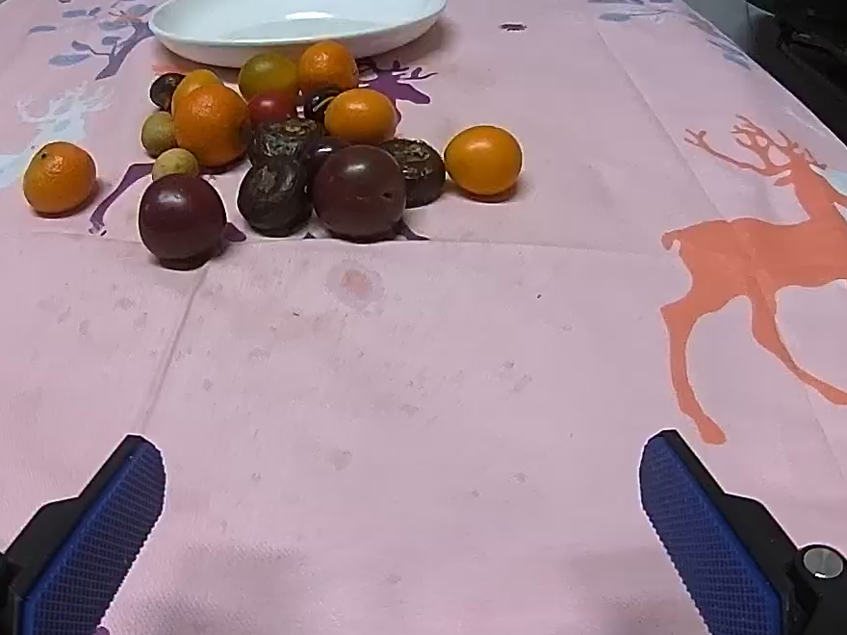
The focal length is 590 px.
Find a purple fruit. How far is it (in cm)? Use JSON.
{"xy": [180, 220], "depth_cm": 23.7}
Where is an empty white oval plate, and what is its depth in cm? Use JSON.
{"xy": [297, 14], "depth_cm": 52.2}
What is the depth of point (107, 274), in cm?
24.3
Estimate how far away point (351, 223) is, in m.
0.26
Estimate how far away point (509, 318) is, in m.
0.23
